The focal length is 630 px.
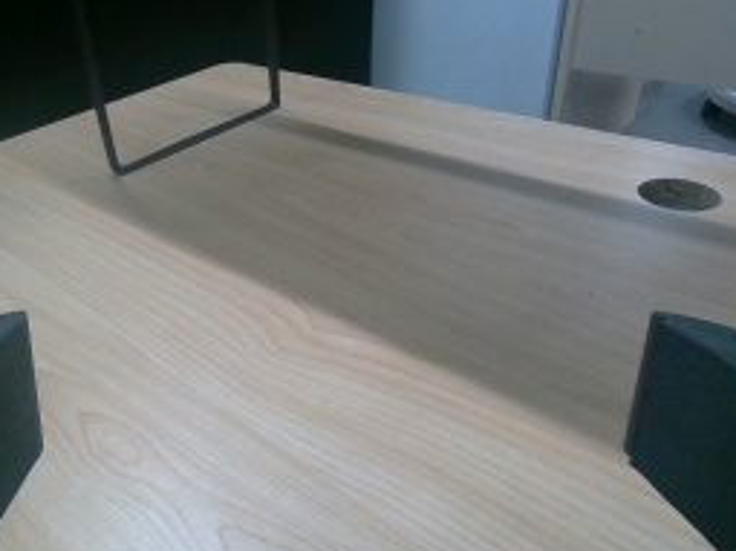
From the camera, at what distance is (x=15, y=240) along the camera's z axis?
50.7 centimetres

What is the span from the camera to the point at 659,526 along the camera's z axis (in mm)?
284

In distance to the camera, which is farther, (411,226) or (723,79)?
(723,79)

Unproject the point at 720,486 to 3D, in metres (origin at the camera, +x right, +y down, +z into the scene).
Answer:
(0.044, 0.027, 0.086)

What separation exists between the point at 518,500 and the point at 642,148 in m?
0.456

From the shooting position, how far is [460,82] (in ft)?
6.758

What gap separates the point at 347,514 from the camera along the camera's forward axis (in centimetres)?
28.4

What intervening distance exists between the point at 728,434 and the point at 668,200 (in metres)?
0.508

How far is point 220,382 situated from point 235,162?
0.339 m

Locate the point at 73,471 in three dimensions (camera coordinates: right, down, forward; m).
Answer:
(-0.150, 0.100, 0.300)

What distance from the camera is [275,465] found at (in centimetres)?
30.7

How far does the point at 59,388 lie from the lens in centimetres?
35.2

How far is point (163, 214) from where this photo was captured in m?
0.543

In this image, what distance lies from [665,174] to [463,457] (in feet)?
1.275

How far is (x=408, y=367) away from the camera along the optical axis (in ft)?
1.214

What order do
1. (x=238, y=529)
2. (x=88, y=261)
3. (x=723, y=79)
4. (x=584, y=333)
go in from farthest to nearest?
(x=723, y=79) > (x=88, y=261) > (x=584, y=333) > (x=238, y=529)

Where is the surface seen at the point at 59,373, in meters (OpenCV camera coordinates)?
(-0.190, 0.061, 0.364)

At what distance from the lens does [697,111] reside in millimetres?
2585

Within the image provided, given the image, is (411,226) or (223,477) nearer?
(223,477)

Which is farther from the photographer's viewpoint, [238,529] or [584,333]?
[584,333]

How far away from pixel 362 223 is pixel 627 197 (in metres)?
0.219

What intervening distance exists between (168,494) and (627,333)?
0.280 meters

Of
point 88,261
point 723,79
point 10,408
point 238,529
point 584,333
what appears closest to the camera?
point 10,408
